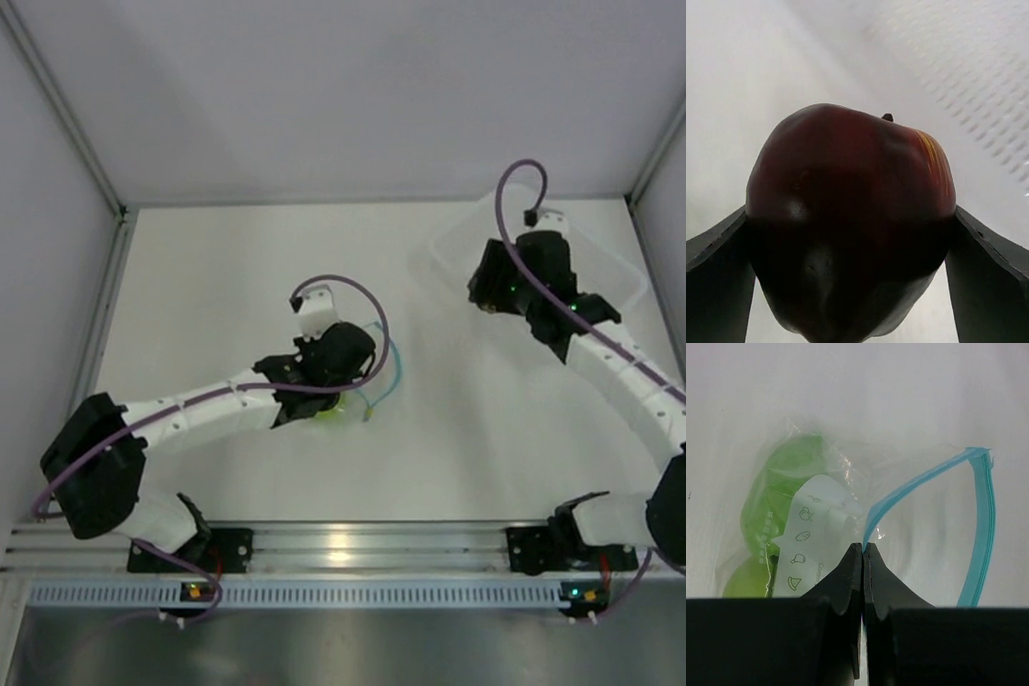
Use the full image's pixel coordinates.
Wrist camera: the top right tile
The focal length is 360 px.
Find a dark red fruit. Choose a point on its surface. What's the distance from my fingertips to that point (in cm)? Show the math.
Where the fingertips would meet: pixel (853, 211), depth ≈ 14.9 cm
Dark red fruit: pixel (849, 223), depth ≈ 10.1 cm
Forward = object depth - fingertip depth = 10.1 - 14.9 = -4.8 cm
Right of the fingertips ≈ 0.0 cm
Down from the fingertips ≈ -0.3 cm
Straight-line distance = sqrt(forward^2 + right^2 + down^2) = sqrt((-4.8)^2 + 0.0^2 + (-0.3)^2) = 4.8 cm
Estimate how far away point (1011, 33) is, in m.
0.301
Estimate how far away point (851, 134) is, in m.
0.108
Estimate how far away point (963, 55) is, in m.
0.310
